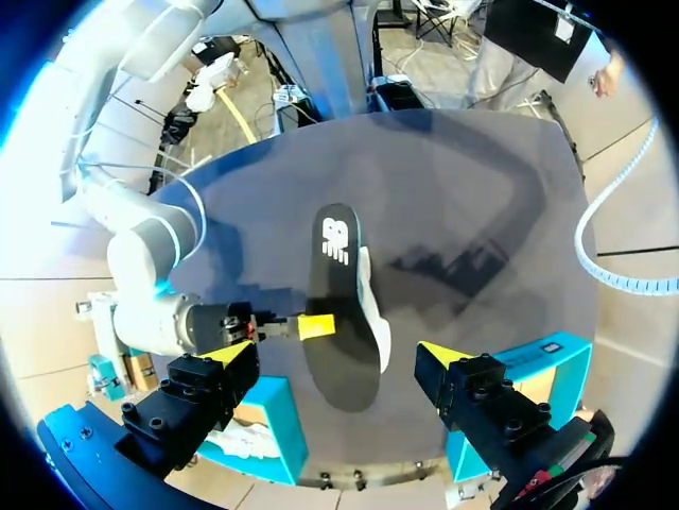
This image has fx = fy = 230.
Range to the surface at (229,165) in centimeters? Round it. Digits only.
56
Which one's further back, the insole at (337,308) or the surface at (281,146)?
surface at (281,146)
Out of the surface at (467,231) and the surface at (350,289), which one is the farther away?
surface at (467,231)
